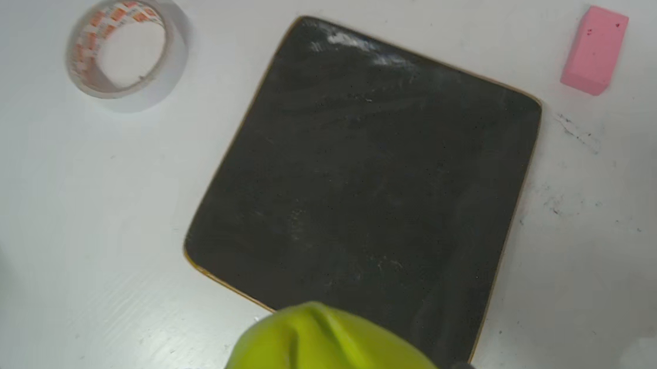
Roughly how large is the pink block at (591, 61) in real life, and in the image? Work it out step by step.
Real size ≈ 6.4 cm
Edge pixels: (582, 90), (609, 11)
Size in pixels = sqrt((609 - 582)^2 + (90 - 11)^2) = 83 px
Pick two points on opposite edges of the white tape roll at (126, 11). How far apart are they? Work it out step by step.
Real size ≈ 10.1 cm
Edge pixels: (69, 39), (183, 65)
Size in pixels = sqrt((183 - 69)^2 + (65 - 39)^2) = 117 px
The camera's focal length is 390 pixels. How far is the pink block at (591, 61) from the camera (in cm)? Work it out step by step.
Distance = focal length * real size / size in pixels = 390 * 6.4 / 83 = 30.1 cm
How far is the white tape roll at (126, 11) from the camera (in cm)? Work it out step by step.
Distance = focal length * real size / size in pixels = 390 * 10.1 / 117 = 33.7 cm
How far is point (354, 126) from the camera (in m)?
0.29
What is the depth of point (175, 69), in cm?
32.6
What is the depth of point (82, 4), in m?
0.37
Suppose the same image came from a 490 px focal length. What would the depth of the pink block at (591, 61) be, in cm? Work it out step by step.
Distance = focal length * real size / size in pixels = 490 * 6.4 / 83 = 37.8 cm
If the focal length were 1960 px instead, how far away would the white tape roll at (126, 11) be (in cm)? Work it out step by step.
Distance = focal length * real size / size in pixels = 1960 * 10.1 / 117 = 169.2 cm
